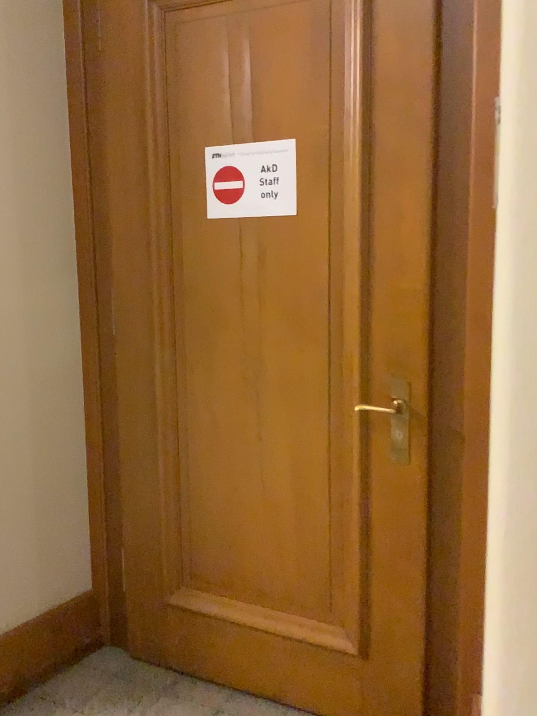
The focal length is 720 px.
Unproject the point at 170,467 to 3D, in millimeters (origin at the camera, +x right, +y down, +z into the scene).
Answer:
(-323, 358, 2355)

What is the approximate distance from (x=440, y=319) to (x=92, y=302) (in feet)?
3.85

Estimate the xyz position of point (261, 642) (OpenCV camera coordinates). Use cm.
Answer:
(-2, 90, 232)

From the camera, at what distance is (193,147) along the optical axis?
2131mm

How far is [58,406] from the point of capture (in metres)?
2.43

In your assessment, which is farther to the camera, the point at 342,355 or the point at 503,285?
the point at 342,355

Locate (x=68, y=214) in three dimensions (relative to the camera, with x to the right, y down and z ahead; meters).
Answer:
(-0.67, -0.48, 2.36)

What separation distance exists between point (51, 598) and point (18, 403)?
0.72 m

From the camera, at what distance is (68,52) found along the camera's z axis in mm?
2275

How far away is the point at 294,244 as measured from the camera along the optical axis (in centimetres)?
204

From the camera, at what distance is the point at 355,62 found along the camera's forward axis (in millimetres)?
1864

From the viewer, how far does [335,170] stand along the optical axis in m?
1.94

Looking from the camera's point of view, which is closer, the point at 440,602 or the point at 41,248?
the point at 440,602

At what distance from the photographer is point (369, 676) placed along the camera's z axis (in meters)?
2.18

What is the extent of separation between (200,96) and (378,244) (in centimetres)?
71

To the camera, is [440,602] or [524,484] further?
[440,602]

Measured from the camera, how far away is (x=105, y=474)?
2549 mm

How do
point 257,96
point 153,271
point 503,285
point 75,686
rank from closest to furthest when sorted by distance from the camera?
point 503,285
point 257,96
point 153,271
point 75,686

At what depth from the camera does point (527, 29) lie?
3.89ft

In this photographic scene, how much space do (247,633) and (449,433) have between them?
95cm

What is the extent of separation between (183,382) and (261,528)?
51 cm

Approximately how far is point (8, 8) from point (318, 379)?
1.47 meters

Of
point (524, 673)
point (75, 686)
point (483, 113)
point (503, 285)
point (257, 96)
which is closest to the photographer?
point (503, 285)
